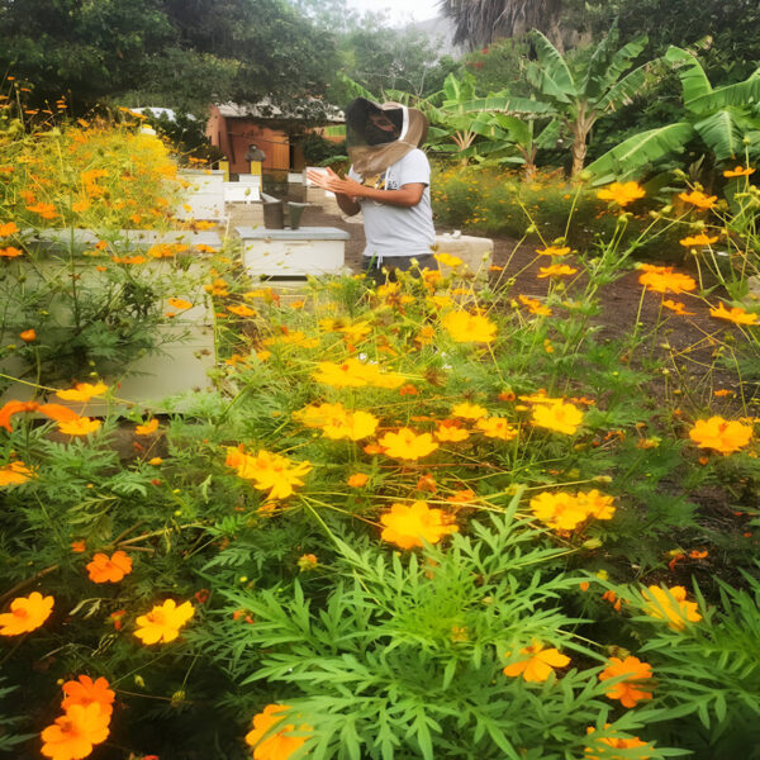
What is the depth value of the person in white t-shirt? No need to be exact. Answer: 3.9 metres
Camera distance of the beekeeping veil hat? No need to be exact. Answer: 3.8 metres
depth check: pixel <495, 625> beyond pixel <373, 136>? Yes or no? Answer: No
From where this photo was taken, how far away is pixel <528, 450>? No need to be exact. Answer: 2.5 metres
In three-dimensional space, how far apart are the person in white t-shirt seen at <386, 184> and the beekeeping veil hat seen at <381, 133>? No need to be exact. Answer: 0.2 metres
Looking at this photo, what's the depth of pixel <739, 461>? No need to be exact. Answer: 2.6 metres
